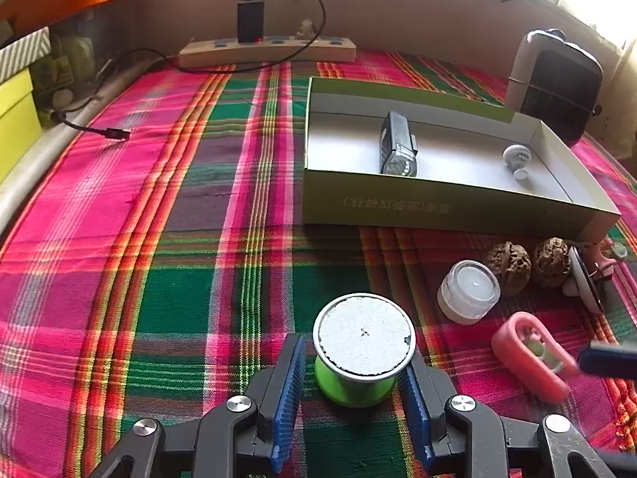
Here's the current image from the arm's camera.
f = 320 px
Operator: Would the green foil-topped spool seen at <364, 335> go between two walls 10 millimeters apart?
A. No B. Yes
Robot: A
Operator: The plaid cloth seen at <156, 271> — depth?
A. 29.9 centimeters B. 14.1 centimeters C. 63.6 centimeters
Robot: B
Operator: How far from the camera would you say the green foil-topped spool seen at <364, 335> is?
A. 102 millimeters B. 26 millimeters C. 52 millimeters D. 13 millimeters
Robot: A
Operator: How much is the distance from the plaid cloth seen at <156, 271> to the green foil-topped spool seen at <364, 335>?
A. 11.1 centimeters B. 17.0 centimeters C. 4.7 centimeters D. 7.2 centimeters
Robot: A
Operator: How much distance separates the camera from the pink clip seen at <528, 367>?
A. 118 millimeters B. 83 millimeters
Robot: A
